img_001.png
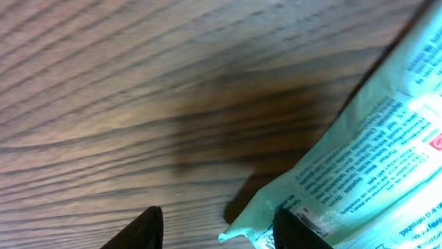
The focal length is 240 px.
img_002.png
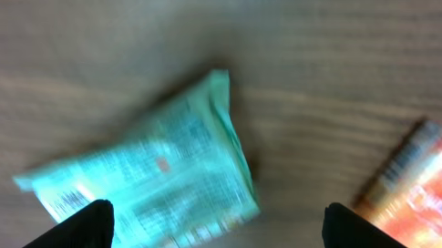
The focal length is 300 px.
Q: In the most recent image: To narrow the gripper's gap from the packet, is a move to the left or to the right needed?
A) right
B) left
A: A) right
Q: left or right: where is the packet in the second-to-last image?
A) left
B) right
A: B) right
